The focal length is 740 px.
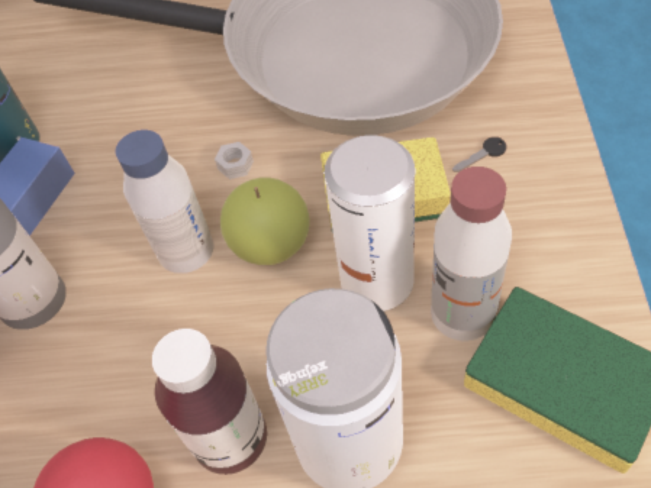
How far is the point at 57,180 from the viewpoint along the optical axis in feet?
1.981

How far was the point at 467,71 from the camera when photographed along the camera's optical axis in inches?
24.98

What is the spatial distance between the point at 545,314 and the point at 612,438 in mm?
88

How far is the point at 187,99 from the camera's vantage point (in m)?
0.661

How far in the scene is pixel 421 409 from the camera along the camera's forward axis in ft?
1.587

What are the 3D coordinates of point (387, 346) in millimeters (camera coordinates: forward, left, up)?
(353, -30, -49)

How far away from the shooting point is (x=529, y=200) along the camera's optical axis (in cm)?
56.7

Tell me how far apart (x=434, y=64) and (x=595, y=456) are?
361 mm

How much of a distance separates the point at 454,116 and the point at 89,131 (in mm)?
314

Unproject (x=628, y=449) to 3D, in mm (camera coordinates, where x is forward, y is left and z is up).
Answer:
(430, -179, -121)

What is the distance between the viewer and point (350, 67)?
0.660m

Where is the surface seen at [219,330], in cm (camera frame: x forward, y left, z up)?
(53.0, 7.4, -6.1)

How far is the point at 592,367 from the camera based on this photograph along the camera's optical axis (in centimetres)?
46.0

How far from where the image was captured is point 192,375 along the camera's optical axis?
0.377m

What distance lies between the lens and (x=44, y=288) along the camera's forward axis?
528 millimetres
